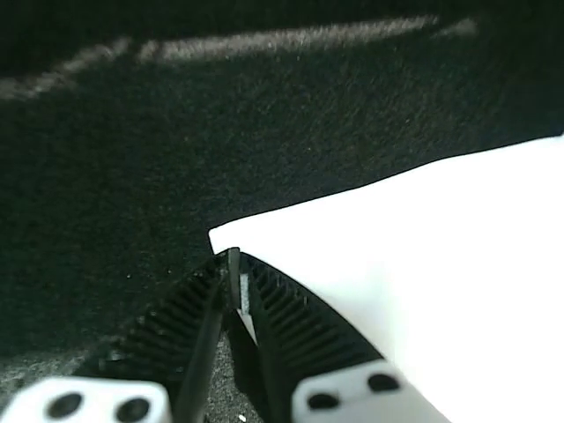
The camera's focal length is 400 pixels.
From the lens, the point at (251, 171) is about 14 centimeters away.
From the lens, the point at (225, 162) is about 14 centimeters away.
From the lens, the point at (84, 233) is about 15 centimeters away.
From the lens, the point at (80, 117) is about 14 centimeters away.
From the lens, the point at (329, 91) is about 14 centimeters away.
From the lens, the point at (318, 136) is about 14 centimeters away.
